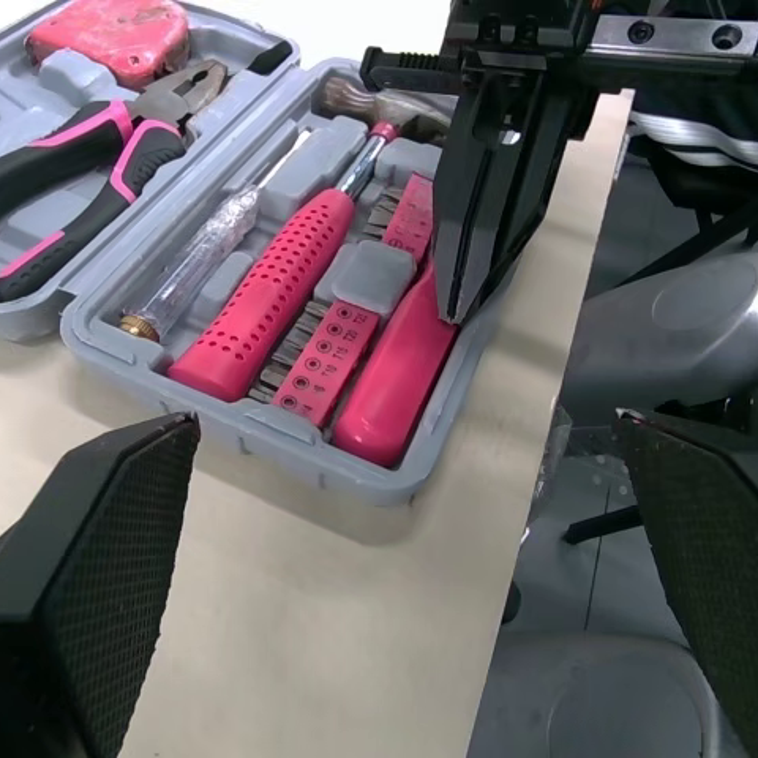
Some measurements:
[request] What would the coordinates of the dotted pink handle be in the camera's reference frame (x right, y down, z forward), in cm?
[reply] (-4.1, -0.5, 18.2)
